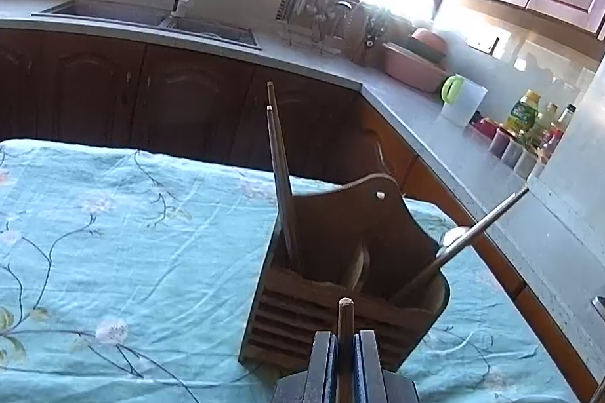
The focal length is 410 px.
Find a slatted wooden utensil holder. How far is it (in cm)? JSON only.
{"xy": [361, 245], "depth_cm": 32.8}
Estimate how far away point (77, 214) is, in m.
0.404
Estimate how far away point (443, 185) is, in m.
0.864
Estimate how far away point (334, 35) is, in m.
1.513
